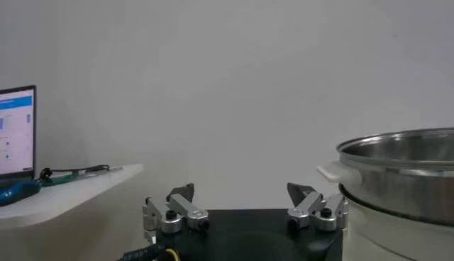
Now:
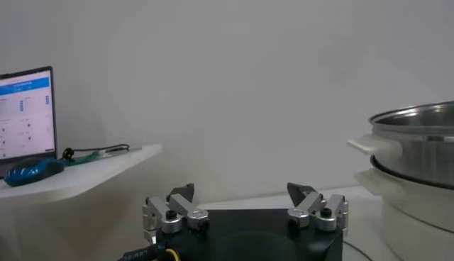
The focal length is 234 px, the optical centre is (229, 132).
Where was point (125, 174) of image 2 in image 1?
[105, 193]
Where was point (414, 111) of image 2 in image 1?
[378, 139]
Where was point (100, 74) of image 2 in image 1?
[85, 93]
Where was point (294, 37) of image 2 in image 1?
[273, 64]
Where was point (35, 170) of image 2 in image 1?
[9, 193]
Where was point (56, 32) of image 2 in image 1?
[43, 51]
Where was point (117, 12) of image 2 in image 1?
[105, 34]
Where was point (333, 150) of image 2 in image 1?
[310, 172]
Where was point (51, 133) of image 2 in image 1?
[30, 152]
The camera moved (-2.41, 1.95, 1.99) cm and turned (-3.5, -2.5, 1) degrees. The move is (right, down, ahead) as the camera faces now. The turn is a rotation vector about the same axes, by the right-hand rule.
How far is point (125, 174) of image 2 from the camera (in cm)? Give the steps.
Match in image 1: (105, 193)
Lens distortion: small
With the camera's turn undone = (105, 193) rotated by (3.5, 2.5, -1) degrees = (120, 179)
Disparity in x = 120 - 125 = -5 px, too small to triangulate
Depth ≈ 75.0 cm
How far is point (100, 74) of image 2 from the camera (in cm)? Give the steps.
Match in image 1: (85, 93)
Lens distortion: small
With the camera's turn undone = (85, 93) rotated by (3.5, 2.5, -1) degrees = (96, 82)
Disparity in y = 82 - 74 = 8 px, too small to triangulate
Depth ≈ 71.5 cm
